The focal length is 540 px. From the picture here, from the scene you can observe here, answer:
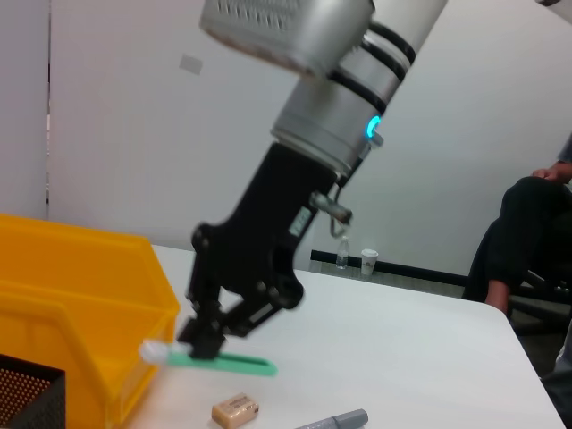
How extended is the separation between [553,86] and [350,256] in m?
1.272

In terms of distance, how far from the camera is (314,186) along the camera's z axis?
0.352 meters

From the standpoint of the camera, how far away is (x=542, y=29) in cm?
248.3

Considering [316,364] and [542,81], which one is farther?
[542,81]

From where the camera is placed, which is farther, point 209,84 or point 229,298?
point 209,84

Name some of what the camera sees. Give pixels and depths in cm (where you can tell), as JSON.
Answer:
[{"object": "beige eraser", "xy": [235, 408], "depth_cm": 43.8}, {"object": "yellow trash can", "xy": [81, 295], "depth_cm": 48.2}, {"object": "flat green art knife", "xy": [235, 362]}, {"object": "grey glue stick", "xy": [334, 420]}]

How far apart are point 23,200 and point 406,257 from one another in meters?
2.393

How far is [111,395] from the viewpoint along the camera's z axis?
357mm

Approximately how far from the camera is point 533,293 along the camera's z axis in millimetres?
2440

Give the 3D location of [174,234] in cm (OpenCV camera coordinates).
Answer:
(-16.0, 2.8, 82.9)

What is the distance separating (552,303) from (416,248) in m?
0.681

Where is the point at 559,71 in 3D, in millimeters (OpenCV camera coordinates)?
(1284, -670, 2527)

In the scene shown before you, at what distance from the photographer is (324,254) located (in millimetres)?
3040

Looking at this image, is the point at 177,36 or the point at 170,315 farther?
the point at 177,36

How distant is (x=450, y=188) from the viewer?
9.052ft

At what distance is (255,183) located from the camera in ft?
1.175

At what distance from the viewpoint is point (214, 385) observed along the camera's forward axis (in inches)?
19.15

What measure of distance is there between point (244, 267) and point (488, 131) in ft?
8.348
